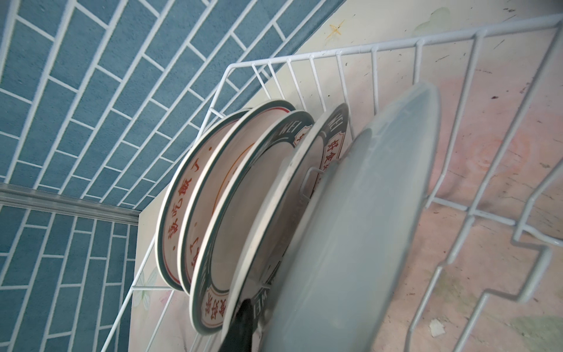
How far do you reckon the point at (262, 18) is from the point at (468, 310) in centimetres? A rough figure will do. Leave out the unit.
44
How far do you reckon the point at (41, 80) is from the point at (52, 292) in centimetres? A rough figure will do. Leave out the unit.
40
How far do you reckon the point at (453, 317) is from the point at (186, 94) in centimetres? A rough figure will do. Leave out the unit.
48
Let me know the depth of the point at (52, 292). Answer in centimetres. A rough figure will do. Leave out the unit.
43
Determine whether the point at (262, 18) is positioned at a distance of less than 80 cm from the camera.
yes
